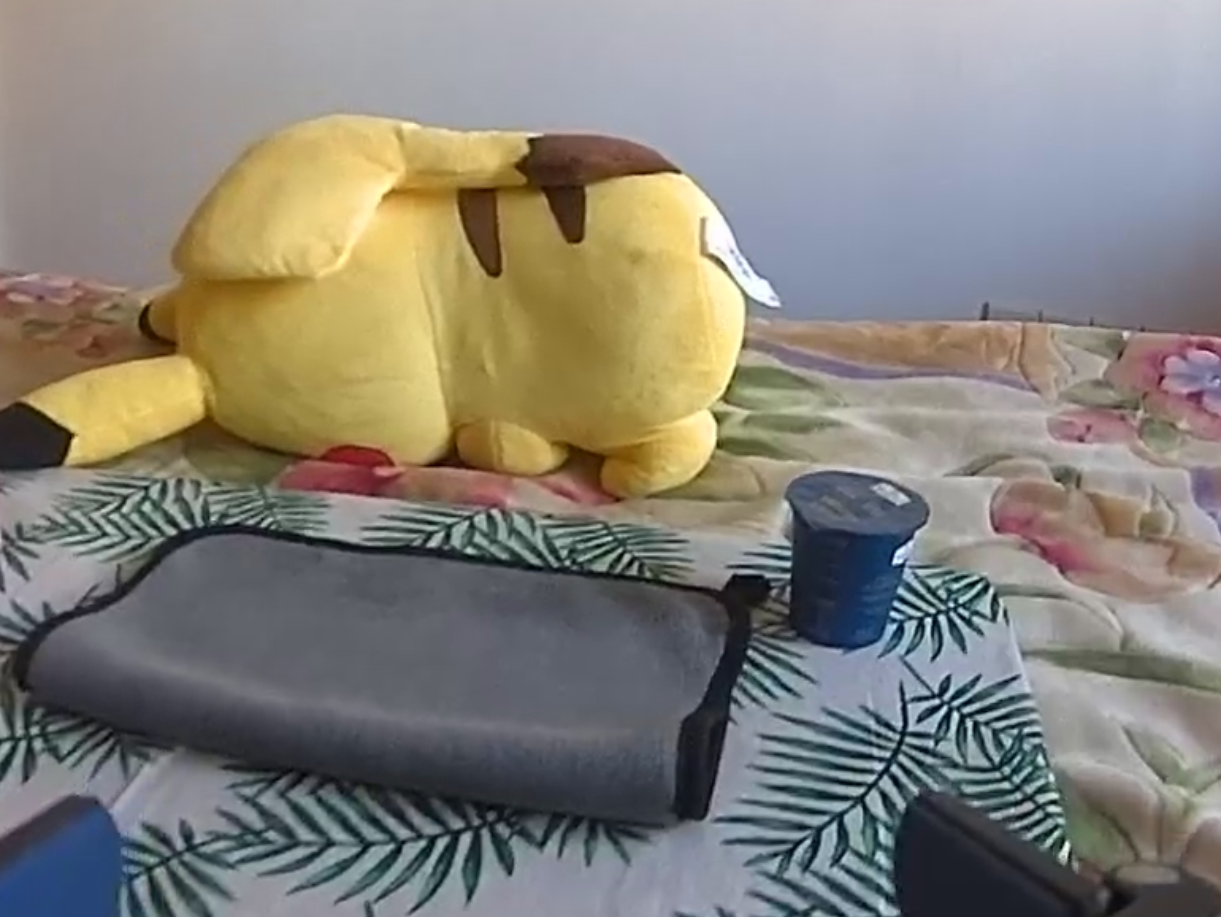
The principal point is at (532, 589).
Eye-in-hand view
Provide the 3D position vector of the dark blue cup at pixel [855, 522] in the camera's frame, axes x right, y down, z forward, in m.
(0.151, -0.003, 0.509)
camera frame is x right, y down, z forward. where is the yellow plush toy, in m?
(-0.008, -0.142, 0.719)
